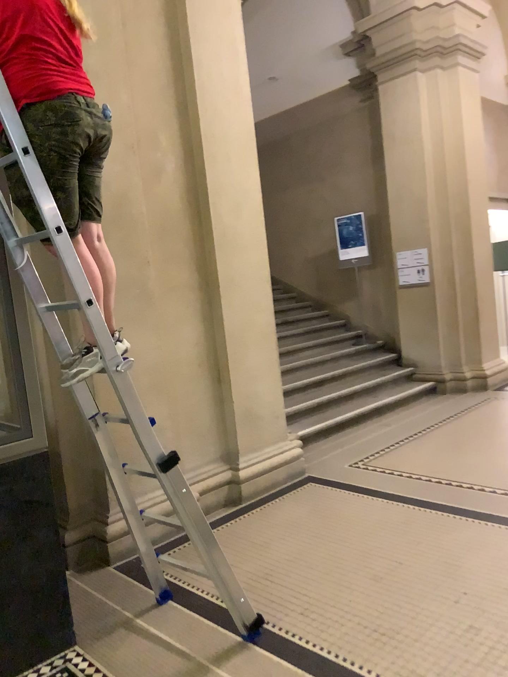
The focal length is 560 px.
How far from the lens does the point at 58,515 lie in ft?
8.48

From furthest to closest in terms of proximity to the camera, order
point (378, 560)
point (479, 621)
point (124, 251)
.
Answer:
1. point (124, 251)
2. point (378, 560)
3. point (479, 621)

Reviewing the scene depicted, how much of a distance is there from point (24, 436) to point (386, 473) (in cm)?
281

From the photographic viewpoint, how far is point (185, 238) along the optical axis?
402 centimetres

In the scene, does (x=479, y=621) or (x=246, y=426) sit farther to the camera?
(x=246, y=426)

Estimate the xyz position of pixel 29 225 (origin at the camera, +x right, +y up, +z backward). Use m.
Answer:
(-0.87, 0.43, -2.17)

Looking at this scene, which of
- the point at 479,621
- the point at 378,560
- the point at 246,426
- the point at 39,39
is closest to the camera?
the point at 39,39

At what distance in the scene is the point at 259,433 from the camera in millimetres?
4410

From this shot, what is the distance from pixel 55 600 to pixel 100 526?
96 centimetres

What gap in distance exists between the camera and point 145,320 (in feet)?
12.1

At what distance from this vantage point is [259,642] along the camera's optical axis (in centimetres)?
247

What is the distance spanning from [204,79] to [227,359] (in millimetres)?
2056

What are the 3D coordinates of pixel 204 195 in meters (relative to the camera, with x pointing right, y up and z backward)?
(-0.37, 1.03, -4.11)

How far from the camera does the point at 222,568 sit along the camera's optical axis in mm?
2393

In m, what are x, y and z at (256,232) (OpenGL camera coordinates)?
(0.01, 0.81, -4.39)

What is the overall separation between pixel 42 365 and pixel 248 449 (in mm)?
2136

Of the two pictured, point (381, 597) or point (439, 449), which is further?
point (439, 449)

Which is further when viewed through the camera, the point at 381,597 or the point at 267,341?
the point at 267,341

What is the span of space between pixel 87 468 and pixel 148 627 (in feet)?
3.70

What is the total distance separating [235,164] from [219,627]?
10.0 ft

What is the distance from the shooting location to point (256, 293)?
437 cm

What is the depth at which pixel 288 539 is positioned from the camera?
11.2 feet

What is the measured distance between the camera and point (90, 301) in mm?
2150
